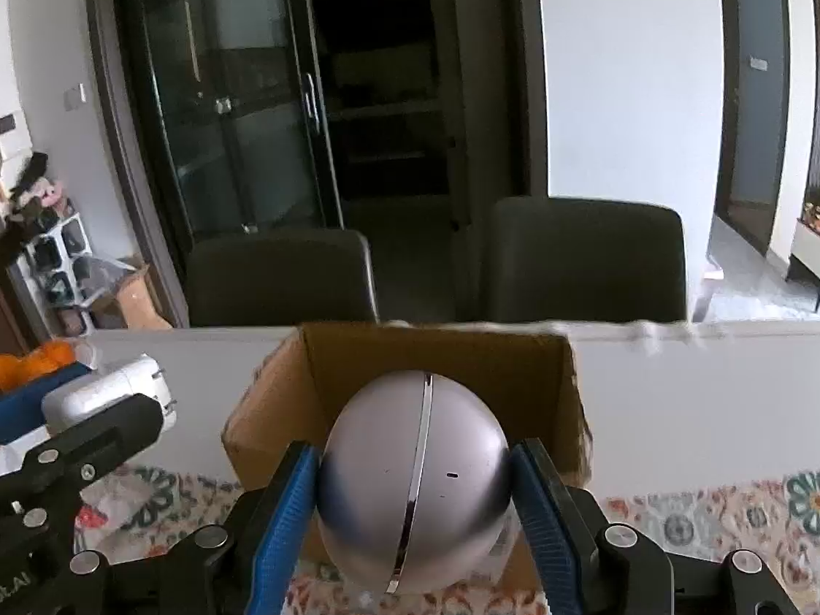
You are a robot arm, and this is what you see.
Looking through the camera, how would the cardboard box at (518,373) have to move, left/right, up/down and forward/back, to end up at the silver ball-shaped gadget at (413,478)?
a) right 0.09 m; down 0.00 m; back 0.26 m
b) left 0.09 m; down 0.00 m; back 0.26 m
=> b
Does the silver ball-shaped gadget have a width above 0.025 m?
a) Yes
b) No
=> a
